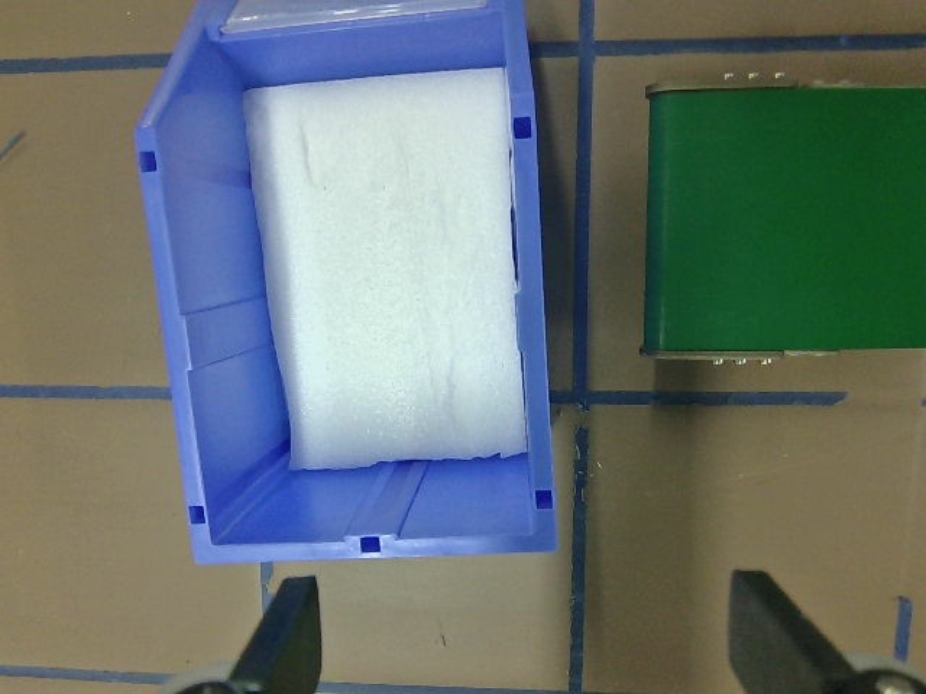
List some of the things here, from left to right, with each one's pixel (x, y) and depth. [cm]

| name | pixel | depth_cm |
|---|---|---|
| blue plastic bin | [242, 498] | 40.9 |
| white foam sheet | [384, 203] | 43.9 |
| green box | [782, 220] | 38.9 |

